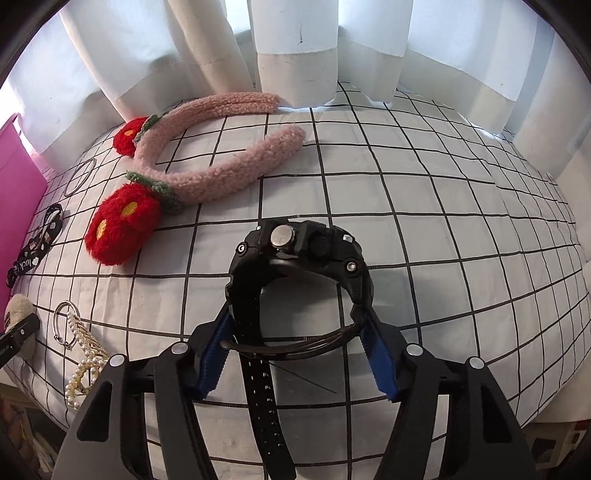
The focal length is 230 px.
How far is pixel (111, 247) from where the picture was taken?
113 mm.
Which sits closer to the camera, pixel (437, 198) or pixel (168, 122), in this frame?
Pixel (437, 198).
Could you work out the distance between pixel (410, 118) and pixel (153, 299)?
310 mm.
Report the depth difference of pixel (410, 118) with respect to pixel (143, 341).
97 mm.
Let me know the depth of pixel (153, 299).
128 mm.
